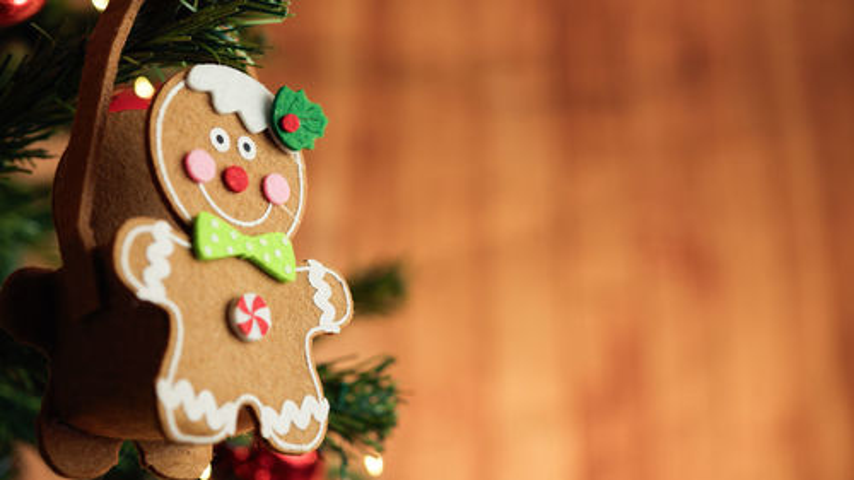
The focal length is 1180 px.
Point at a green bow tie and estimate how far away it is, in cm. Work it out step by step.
Position in the image: (245, 246)
Edge pixels: (193, 229), (296, 265)
Size in pixels = √((296 − 193)² + (265 − 229)²) = 109 px
Physical size ≈ 3.9 cm
Distance = focal length × physical size / size in pixels = 1180 × 3.9 / 109 = 42.2 cm
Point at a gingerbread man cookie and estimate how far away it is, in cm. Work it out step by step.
Position in the image: (233, 263)
Edge pixels: (212, 65), (263, 438)
Size in pixels = √((263 − 212)² + (438 − 65)²) = 376 px
Physical size ≈ 13.5 cm
Distance = focal length × physical size / size in pixels = 1180 × 13.5 / 376 = 42.4 cm
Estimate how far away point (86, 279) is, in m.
0.411
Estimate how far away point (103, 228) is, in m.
0.433
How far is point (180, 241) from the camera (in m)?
0.414
